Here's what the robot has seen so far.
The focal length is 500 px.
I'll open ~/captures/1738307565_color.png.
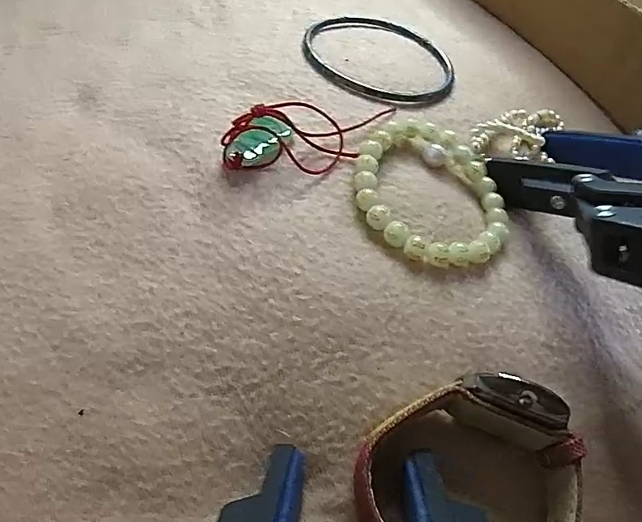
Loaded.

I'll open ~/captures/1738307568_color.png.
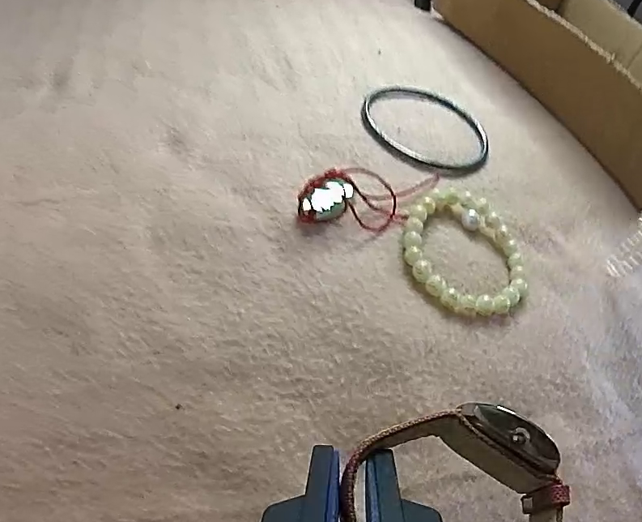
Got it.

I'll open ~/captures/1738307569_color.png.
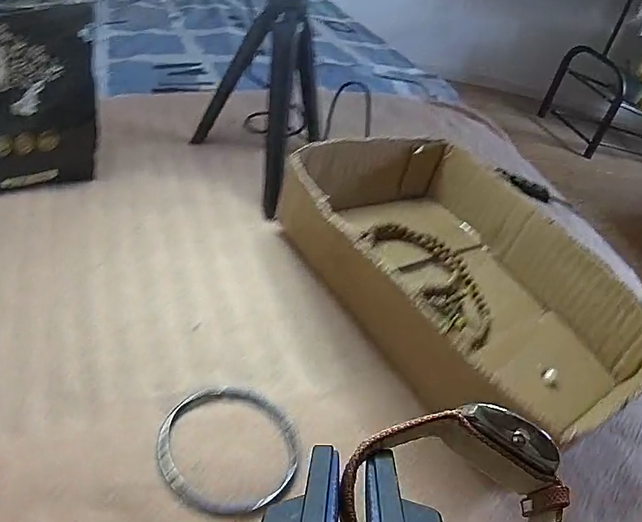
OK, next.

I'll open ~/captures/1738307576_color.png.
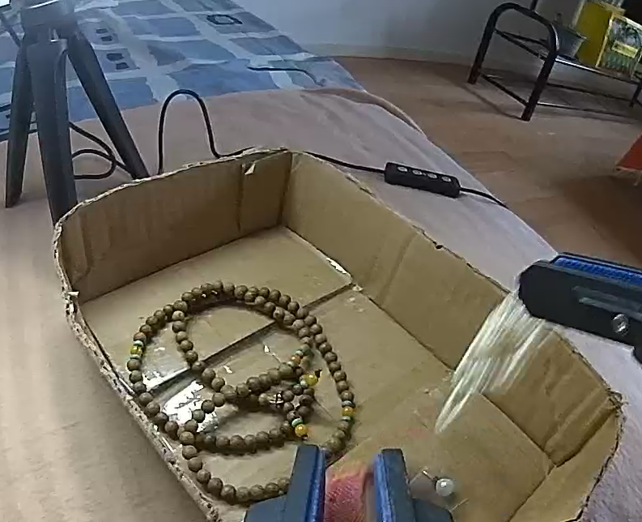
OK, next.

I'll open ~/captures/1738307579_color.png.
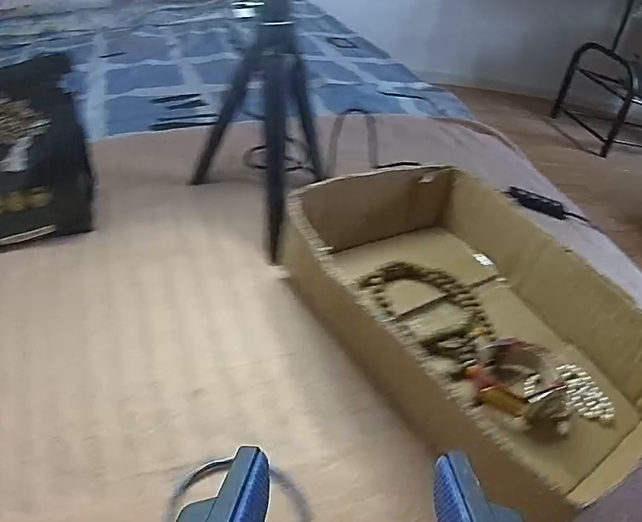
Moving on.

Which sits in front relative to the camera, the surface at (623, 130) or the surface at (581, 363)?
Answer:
the surface at (581, 363)
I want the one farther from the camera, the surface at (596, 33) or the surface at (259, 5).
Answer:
the surface at (596, 33)
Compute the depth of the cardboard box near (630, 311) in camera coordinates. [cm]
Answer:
29.7 centimeters
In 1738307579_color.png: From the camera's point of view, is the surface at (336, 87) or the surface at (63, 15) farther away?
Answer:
the surface at (63, 15)
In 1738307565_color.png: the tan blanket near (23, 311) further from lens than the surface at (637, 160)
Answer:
no
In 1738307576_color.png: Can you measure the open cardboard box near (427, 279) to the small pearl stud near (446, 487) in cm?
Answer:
11.5 centimeters
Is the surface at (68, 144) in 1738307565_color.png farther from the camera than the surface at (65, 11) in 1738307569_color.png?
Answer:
no
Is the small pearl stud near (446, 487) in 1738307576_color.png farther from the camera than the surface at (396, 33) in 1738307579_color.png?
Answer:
no
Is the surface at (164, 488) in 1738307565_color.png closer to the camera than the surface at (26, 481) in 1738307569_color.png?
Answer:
yes
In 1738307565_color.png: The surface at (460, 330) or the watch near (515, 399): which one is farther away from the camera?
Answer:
the surface at (460, 330)
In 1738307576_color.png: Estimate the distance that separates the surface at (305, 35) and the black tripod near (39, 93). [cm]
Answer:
160.6 centimeters
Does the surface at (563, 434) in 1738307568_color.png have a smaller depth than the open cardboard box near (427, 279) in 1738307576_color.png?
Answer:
yes
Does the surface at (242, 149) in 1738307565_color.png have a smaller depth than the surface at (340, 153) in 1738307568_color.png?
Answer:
yes
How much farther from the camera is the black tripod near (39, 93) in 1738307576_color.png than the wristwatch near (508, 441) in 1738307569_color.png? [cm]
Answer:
13.3 centimeters
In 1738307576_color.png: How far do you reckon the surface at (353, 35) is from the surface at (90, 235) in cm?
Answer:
174.0 centimeters
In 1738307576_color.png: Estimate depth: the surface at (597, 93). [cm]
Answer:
233.5 centimeters
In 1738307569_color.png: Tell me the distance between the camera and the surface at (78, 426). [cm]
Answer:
22.3 centimeters
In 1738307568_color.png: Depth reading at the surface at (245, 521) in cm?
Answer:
12.8 centimeters
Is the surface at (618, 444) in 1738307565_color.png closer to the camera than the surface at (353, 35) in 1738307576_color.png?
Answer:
yes
